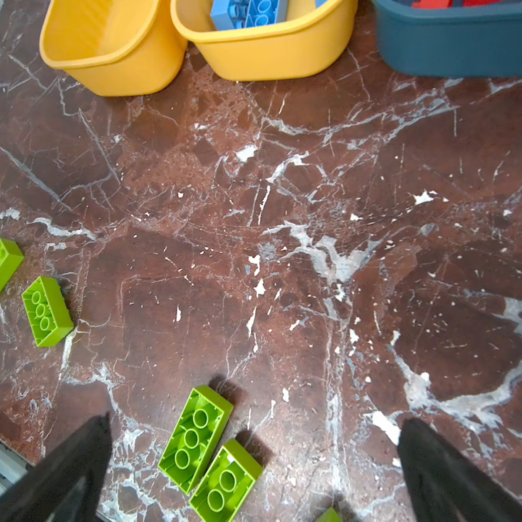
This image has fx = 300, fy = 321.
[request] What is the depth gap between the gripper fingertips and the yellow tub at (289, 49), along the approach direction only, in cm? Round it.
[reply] 22
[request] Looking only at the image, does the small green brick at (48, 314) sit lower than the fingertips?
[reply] no
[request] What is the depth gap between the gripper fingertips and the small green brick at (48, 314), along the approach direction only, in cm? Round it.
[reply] 20
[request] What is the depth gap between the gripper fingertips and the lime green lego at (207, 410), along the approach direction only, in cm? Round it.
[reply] 10
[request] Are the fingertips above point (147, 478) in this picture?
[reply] yes
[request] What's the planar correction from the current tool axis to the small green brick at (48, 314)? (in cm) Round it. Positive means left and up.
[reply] (21, -10)
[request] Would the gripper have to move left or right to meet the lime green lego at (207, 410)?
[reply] left
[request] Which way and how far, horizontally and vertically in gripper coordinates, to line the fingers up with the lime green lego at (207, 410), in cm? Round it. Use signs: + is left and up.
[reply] (3, -11)
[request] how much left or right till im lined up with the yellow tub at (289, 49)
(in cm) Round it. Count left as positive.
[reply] -3
